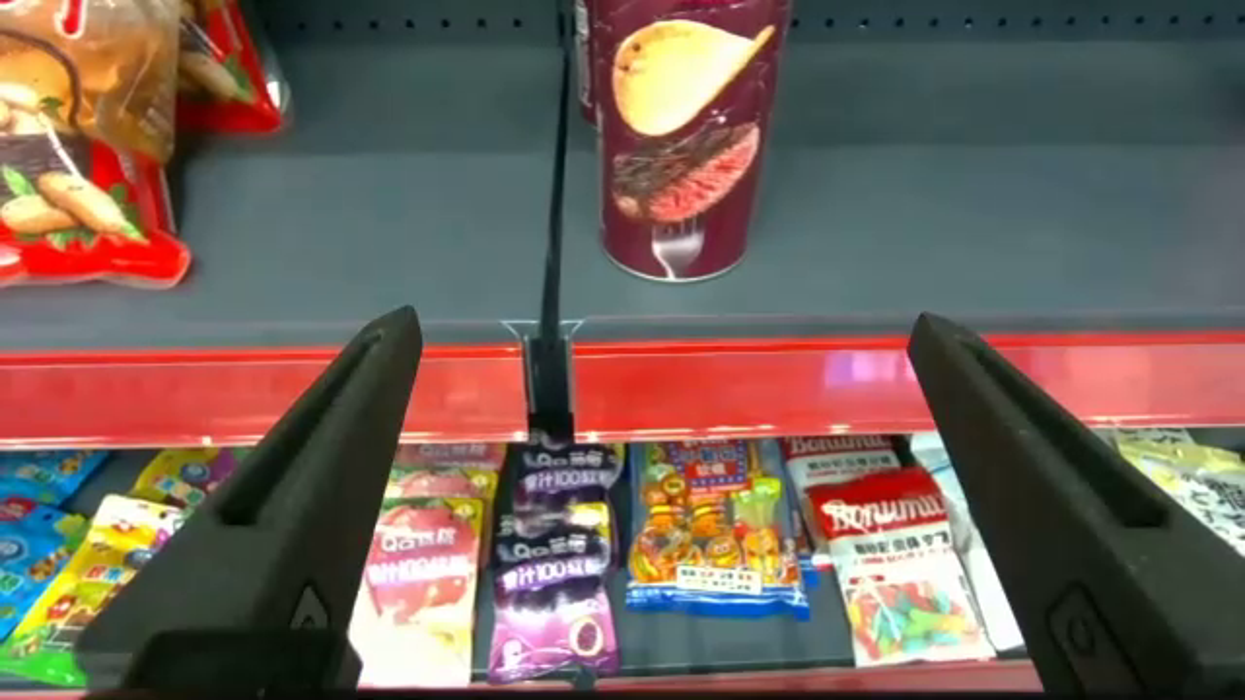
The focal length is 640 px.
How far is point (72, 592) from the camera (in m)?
0.575
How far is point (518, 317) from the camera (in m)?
0.250
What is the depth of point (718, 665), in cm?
55.2
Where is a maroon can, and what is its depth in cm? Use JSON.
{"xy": [685, 76], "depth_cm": 20.6}
